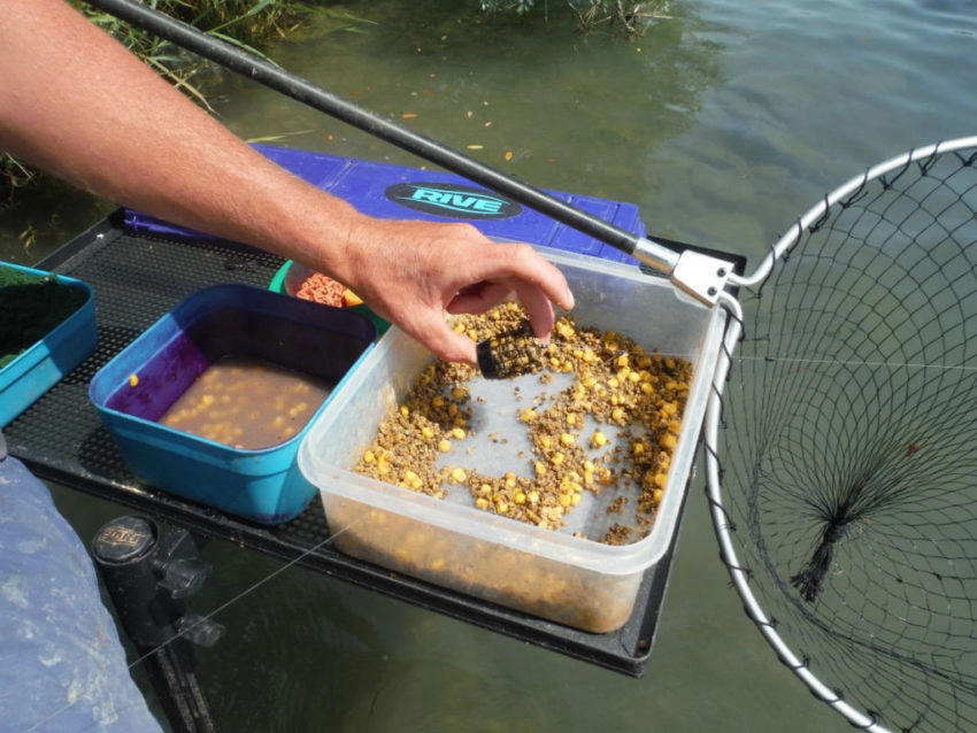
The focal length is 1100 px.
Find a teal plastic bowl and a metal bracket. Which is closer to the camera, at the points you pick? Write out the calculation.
Teal plastic bowl: pixel (190, 359), depth ≈ 85.4 cm
Metal bracket: pixel (687, 269), depth ≈ 72.5 cm
Comparison: 72.5 < 85.4
Closer to the camera: metal bracket
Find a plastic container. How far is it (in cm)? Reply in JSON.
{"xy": [489, 537], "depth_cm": 68.5}
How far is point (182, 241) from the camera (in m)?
1.033
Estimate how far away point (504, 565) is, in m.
0.697
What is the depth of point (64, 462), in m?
0.791
